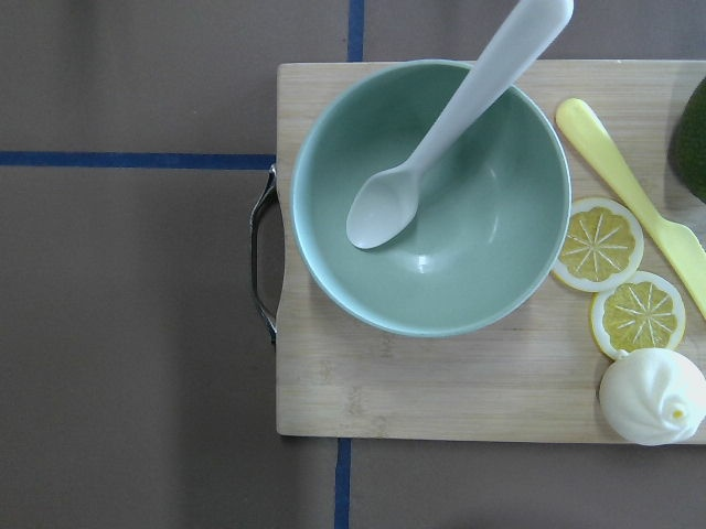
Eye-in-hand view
- measured depth of the surface at column 351, row 55: 33.4 cm
- estimated 3D distance, the surface at column 311, row 79 to the surface at column 581, row 388: 25.9 cm
- the surface at column 143, row 226 camera range: 34.6 cm
